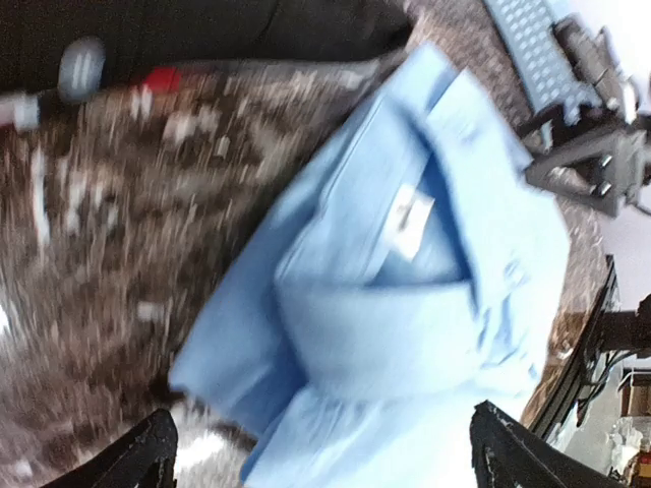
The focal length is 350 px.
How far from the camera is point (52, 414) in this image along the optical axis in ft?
0.329

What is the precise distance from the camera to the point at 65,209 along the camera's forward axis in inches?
4.53

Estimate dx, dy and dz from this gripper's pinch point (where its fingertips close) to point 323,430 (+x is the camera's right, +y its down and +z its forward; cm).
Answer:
(0.0, 1.6, 2.7)

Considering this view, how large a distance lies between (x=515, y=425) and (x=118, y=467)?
0.098m

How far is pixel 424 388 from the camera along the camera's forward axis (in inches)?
5.35

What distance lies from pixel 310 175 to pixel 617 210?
21.7cm

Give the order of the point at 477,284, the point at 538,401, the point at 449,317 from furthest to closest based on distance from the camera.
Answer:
the point at 538,401 → the point at 477,284 → the point at 449,317

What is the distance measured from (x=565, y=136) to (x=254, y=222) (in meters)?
0.278

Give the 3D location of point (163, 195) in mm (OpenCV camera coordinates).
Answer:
(-65, -21, 137)

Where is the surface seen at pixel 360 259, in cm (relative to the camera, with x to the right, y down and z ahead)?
(1.8, 0.6, 14.4)

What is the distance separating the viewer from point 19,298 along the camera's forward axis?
0.101 m

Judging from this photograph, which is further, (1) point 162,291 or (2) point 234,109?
(2) point 234,109

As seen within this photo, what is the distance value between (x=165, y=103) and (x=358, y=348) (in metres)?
0.135

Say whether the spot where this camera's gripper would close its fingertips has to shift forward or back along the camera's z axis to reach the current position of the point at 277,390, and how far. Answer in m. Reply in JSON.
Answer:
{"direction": "forward", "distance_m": 0.033}

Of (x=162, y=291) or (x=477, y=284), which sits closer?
(x=162, y=291)

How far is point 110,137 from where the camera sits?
0.417 ft

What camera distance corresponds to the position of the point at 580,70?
7.55 inches

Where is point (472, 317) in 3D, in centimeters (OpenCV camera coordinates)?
(7.7, 3.6, 15.9)

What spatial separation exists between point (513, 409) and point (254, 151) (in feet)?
0.706

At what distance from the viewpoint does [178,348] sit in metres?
0.133

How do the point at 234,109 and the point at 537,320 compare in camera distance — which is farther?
the point at 537,320

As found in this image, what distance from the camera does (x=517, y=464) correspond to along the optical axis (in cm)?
6.4

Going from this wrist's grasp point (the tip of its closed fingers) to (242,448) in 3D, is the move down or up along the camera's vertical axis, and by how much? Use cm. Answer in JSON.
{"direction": "down", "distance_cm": 3.9}

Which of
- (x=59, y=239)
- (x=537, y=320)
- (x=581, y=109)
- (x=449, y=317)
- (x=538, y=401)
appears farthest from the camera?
(x=538, y=401)

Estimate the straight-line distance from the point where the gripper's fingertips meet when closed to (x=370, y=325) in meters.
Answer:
0.045

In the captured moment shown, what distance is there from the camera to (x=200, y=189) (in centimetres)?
14.6

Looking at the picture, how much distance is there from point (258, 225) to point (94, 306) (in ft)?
0.266
